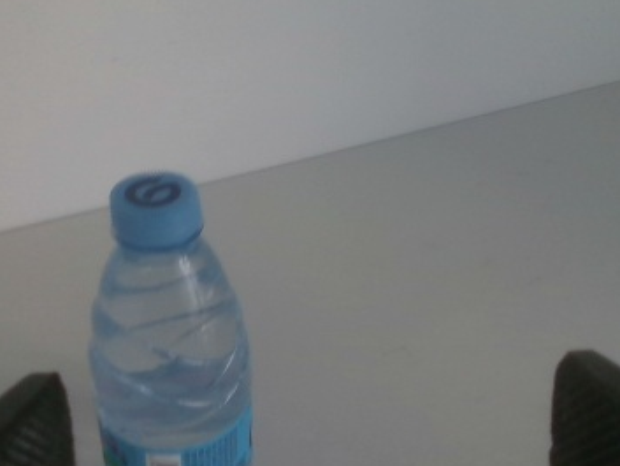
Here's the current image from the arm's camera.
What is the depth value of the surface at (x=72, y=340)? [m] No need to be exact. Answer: 0.45 m
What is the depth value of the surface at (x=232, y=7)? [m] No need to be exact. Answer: 0.52 m
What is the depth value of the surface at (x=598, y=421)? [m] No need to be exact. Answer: 0.10 m
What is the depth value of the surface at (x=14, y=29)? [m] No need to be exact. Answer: 0.46 m
